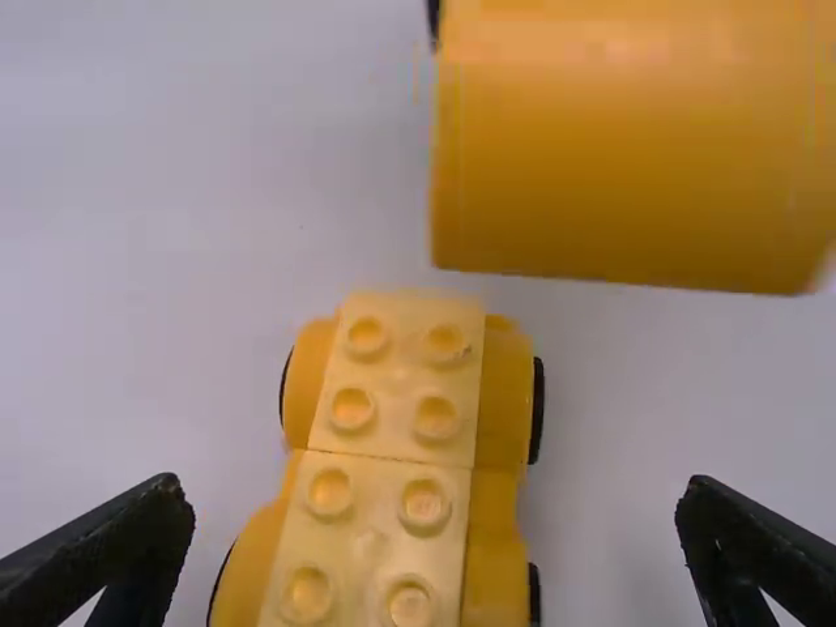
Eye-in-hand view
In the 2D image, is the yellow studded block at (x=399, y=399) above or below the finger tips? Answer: Above.
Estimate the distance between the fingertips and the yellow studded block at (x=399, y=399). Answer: About 0.8 in.
